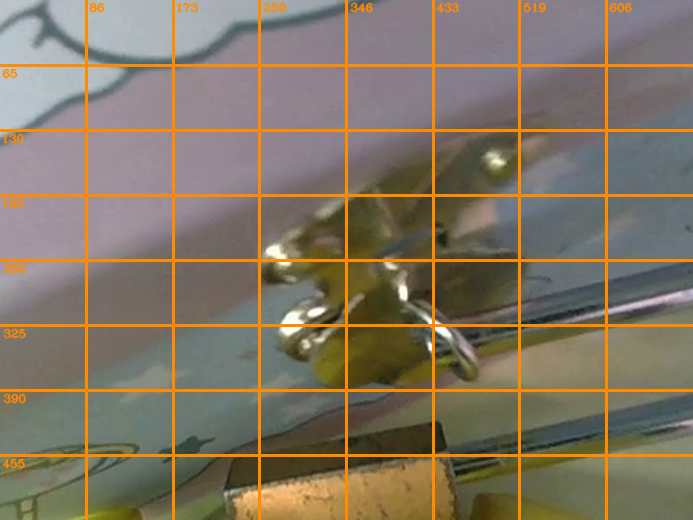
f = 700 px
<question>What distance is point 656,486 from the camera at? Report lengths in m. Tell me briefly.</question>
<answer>Looks like 0.099 m.</answer>
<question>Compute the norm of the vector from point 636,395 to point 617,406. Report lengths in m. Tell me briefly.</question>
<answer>They're about 0.004 m apart.</answer>
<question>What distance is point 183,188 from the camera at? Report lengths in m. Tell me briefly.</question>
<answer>That's 0.038 m.</answer>
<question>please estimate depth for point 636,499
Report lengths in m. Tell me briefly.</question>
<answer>About 0.099 m.</answer>
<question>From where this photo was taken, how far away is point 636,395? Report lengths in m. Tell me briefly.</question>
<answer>0.105 m, roughly.</answer>
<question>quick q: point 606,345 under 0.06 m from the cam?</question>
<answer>no</answer>
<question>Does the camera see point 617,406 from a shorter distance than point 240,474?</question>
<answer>no</answer>
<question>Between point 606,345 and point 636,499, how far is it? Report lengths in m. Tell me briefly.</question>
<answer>About 0.022 m apart.</answer>
